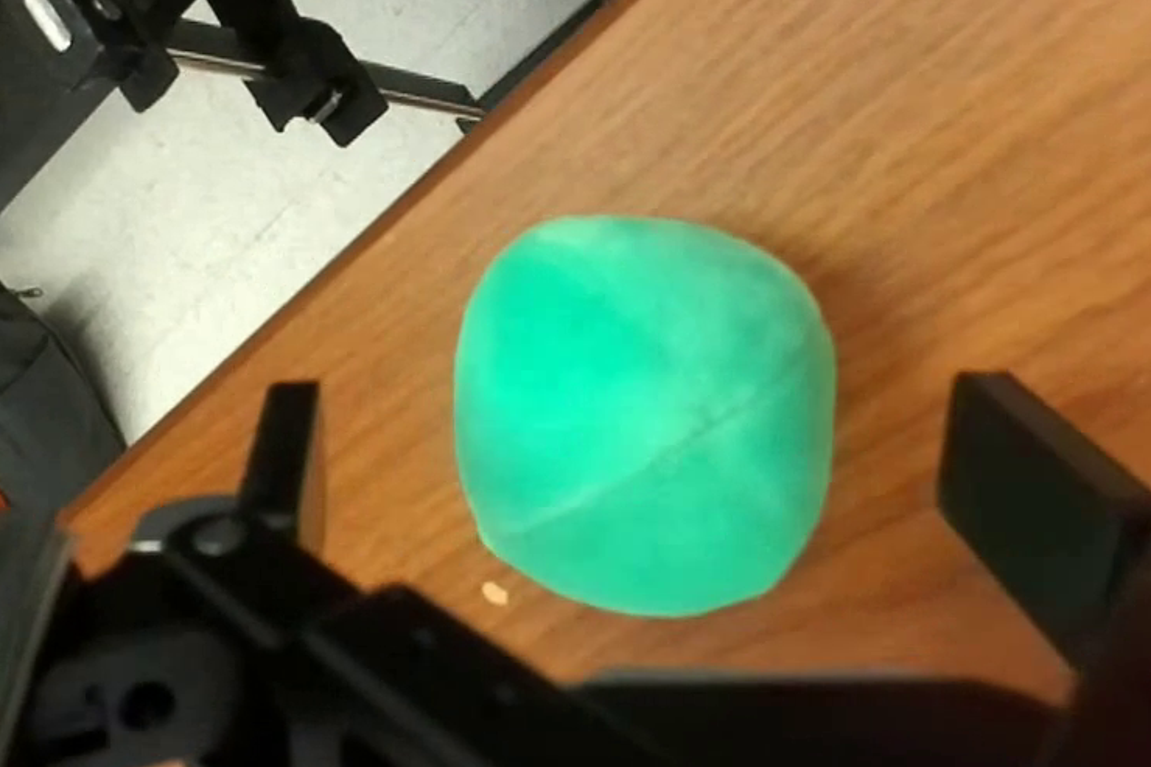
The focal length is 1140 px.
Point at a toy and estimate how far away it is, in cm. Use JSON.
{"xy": [644, 422], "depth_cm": 16.8}
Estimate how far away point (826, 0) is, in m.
0.196
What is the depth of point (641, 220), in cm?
19.5
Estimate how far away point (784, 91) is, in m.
0.201
